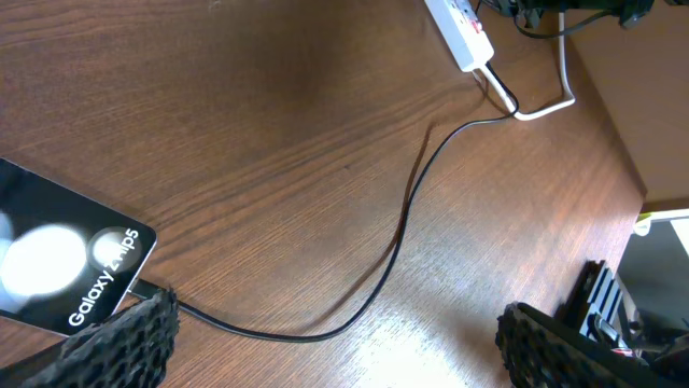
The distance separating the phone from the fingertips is 19cm.
